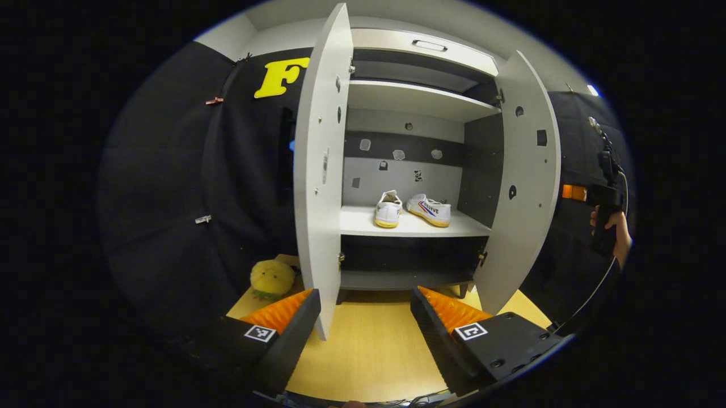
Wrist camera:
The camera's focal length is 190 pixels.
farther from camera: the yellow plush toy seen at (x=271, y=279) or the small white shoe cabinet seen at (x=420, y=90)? yellow plush toy
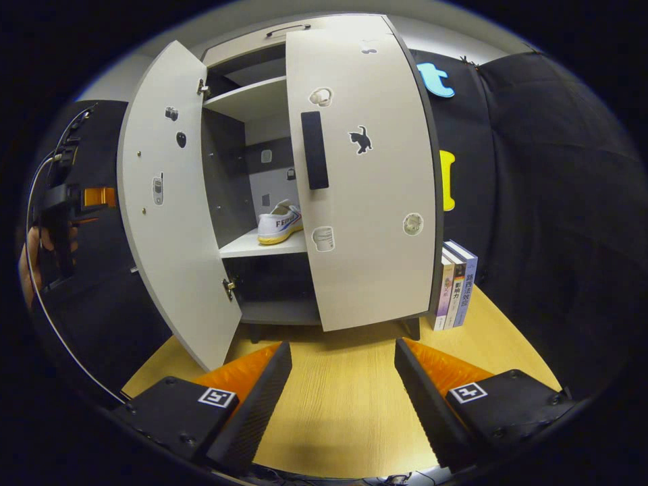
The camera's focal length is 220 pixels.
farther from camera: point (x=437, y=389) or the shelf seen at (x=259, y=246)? shelf seen at (x=259, y=246)
